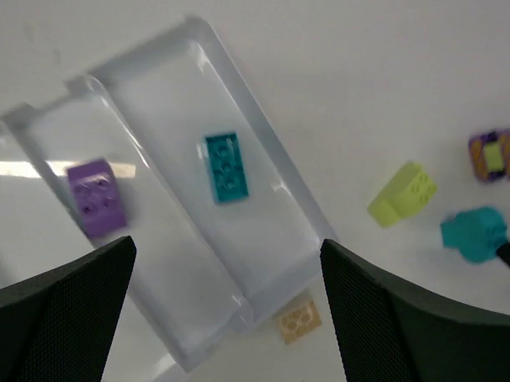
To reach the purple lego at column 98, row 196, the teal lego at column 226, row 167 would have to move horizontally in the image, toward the left.
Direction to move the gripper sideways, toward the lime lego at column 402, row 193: right.
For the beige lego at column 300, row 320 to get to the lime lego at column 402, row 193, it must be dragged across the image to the right.
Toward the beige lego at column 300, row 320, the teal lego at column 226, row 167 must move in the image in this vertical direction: down.
